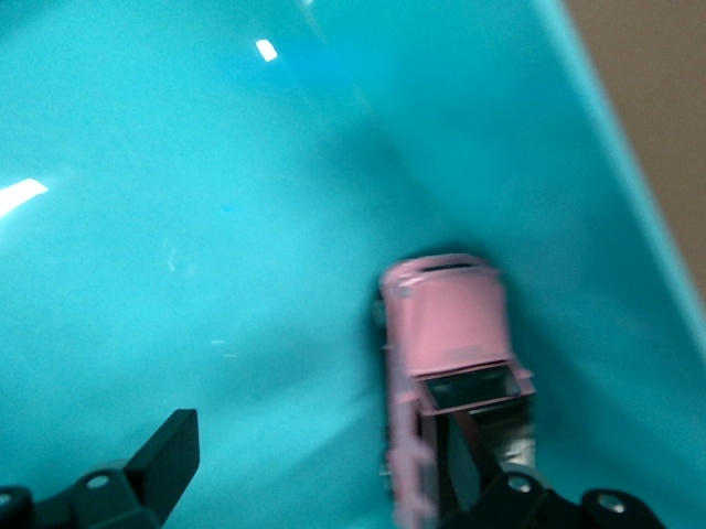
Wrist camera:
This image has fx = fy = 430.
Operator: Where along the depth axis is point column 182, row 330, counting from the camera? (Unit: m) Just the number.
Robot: 0.160
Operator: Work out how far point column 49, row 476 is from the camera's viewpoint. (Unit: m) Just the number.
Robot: 0.156
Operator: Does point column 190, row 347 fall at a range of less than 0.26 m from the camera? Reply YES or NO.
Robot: YES
